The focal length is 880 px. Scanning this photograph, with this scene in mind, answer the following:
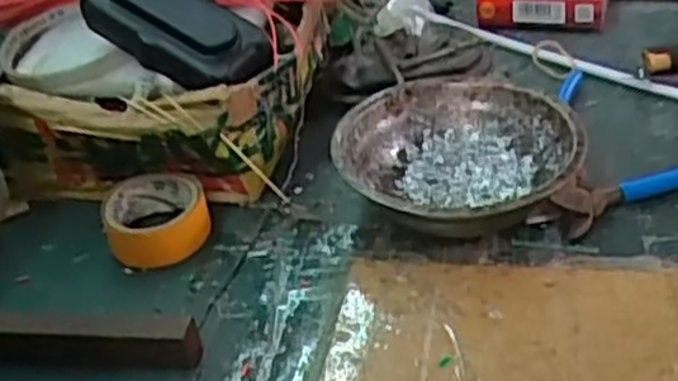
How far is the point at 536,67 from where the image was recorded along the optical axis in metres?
0.58

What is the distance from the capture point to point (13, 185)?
0.52 m

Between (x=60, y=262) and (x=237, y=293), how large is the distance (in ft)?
0.35

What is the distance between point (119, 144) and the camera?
1.578 feet

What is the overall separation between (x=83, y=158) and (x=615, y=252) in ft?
0.95

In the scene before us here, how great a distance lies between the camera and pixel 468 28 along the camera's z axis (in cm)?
61.1

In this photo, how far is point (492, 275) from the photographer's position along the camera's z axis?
424 mm

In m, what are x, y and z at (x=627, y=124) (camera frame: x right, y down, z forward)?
(0.171, -0.039, 0.515)

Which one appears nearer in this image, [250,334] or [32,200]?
[250,334]

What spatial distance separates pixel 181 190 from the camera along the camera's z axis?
0.49m

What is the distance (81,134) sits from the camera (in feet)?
1.58

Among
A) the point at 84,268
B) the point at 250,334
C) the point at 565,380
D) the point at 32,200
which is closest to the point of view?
the point at 565,380

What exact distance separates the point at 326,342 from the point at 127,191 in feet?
0.51

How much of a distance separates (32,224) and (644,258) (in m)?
0.34

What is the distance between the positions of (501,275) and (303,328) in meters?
0.10

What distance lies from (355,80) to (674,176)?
208mm

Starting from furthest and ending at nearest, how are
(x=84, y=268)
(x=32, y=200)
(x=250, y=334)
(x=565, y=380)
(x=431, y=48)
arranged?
(x=431, y=48) > (x=32, y=200) > (x=84, y=268) > (x=250, y=334) > (x=565, y=380)

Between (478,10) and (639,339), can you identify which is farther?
(478,10)

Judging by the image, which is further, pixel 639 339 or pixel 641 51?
pixel 641 51

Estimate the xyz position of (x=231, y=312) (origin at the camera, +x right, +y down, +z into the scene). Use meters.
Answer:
(-0.052, 0.059, 0.433)

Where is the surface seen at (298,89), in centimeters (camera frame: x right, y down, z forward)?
(-2.3, -5.8, 50.4)

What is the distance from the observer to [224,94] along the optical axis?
463 mm

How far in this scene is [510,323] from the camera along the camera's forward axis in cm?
39.7
